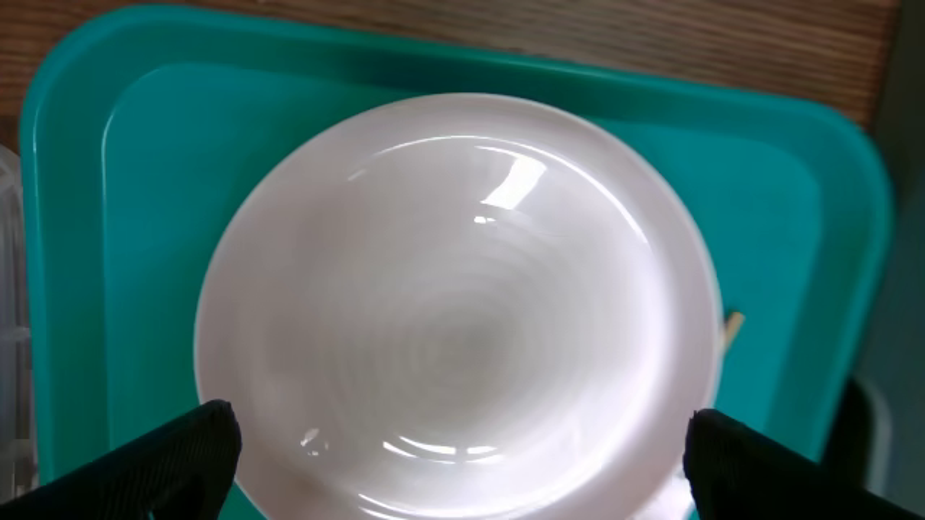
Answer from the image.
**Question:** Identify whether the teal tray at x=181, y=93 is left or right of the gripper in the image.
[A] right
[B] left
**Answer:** B

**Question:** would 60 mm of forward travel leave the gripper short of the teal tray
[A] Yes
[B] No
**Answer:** A

